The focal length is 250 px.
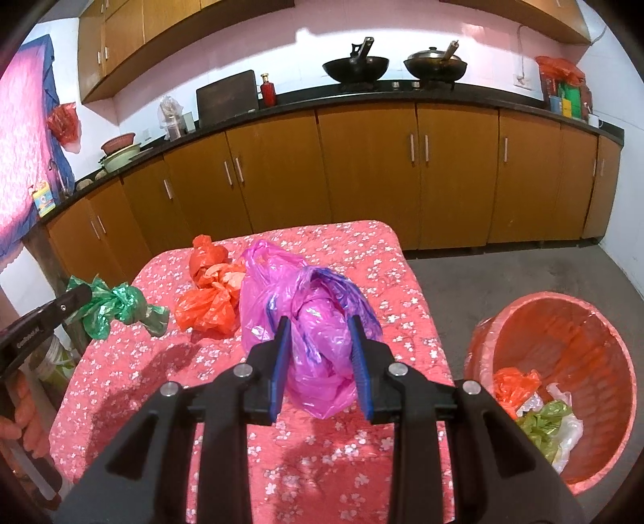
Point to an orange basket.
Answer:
[596,323]

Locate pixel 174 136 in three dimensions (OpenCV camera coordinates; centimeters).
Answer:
(-92.2, -79.5, 120.5)

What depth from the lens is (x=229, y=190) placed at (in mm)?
1009

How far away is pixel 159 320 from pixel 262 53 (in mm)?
1562

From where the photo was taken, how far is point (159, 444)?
1.57 inches

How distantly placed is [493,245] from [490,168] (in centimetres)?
47.2

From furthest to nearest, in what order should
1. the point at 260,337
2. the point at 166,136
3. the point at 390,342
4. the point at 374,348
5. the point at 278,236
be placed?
the point at 166,136
the point at 278,236
the point at 390,342
the point at 260,337
the point at 374,348

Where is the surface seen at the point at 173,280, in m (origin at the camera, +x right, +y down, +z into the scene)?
(-0.281, 0.033, 0.410)

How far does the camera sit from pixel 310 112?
2.616ft

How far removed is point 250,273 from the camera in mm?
159

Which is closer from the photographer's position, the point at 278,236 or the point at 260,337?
the point at 260,337

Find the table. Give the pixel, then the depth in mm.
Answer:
(403, 323), 259 mm

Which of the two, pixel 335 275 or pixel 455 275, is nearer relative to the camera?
pixel 335 275

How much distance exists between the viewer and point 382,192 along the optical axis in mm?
953

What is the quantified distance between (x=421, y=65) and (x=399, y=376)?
1.249m

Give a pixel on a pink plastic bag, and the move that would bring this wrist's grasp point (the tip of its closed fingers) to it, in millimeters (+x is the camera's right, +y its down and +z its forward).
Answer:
[310, 323], offset (-6, -9, -17)

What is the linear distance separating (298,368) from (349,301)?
0.140 ft

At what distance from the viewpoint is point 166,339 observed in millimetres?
287

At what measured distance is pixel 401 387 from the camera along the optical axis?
0.224 ft

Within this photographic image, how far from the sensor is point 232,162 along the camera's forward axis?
93.4 cm
